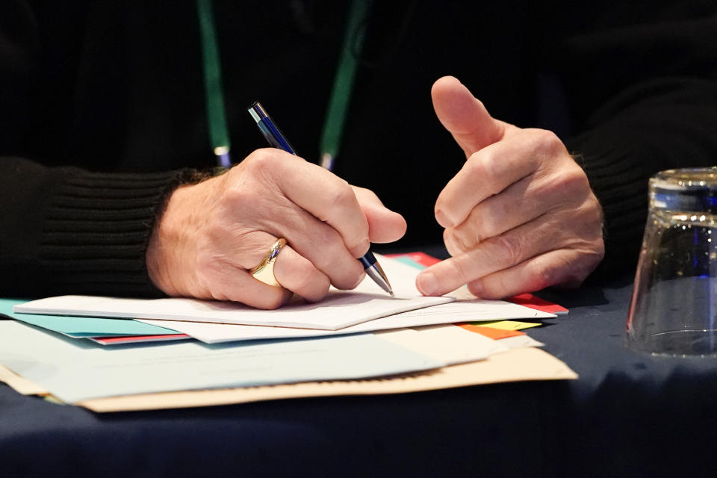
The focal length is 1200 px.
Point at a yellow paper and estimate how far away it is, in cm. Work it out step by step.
Location: (385, 385)
Edge pixels: (75, 403), (565, 366)
Span in the image = √((565 − 75)² + (403 − 366)²) = 491 px
Physical span ≈ 20.0 cm
Distance = focal length × physical span ÷ span in the image = 1200 × 20.0 ÷ 491 = 48.9 cm
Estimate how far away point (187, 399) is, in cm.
47.4
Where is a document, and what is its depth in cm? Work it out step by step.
Location: (237, 313)
Edge pixels: (13, 309), (450, 298)
Span in the image = √((450 − 13)² + (309 − 298)²) = 437 px
Physical span ≈ 21.9 cm
Distance = focal length × physical span ÷ span in the image = 1200 × 21.9 ÷ 437 = 60.1 cm
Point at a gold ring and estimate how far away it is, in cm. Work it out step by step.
Location: (269, 265)
Edge pixels: (262, 281), (280, 237)
Span in the image = √((280 − 262)² + (281 − 237)²) = 48 px
Physical span ≈ 2.4 cm
Distance = focal length × physical span ÷ span in the image = 1200 × 2.4 ÷ 48 = 60.0 cm
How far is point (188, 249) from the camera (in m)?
0.62
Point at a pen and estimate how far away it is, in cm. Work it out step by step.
Location: (287, 148)
Edge pixels: (252, 104), (392, 294)
Span in the image = √((392 − 252)² + (294 − 104)²) = 236 px
Physical span ≈ 12.5 cm
Distance = focal length × physical span ÷ span in the image = 1200 × 12.5 ÷ 236 = 63.6 cm
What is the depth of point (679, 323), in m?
0.54
